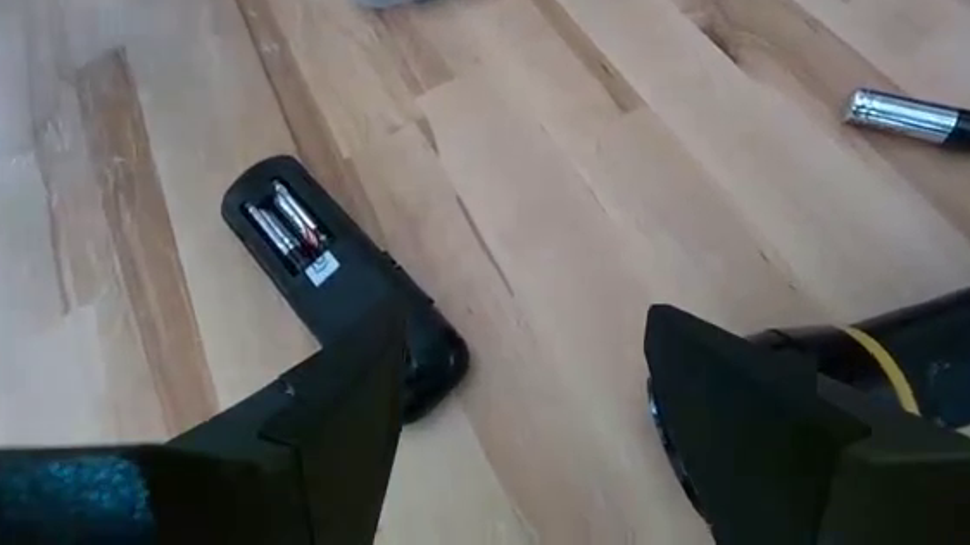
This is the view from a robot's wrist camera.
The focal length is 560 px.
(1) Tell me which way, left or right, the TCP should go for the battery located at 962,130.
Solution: right
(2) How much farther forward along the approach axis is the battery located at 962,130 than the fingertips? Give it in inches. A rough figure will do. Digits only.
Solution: 4
